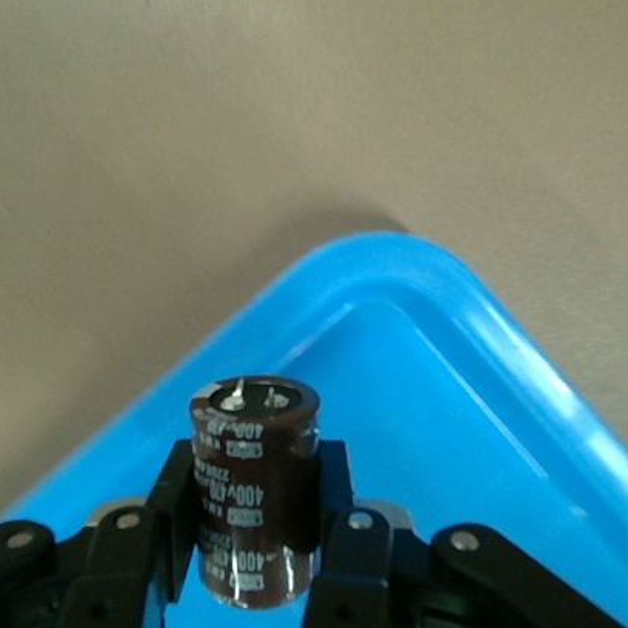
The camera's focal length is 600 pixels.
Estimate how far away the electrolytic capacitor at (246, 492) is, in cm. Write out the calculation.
Actual span ≈ 2.7 cm
Edges: (197, 493), (318, 491)
Apparent span = √((318 − 197)² + (493 − 491)²) = 121 px
Distance = focal length × actual span ÷ apparent span = 600 × 2.7 ÷ 121 = 13.4 cm
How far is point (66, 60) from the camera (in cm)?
20.8
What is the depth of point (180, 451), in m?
0.15
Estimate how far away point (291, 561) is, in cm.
12.9
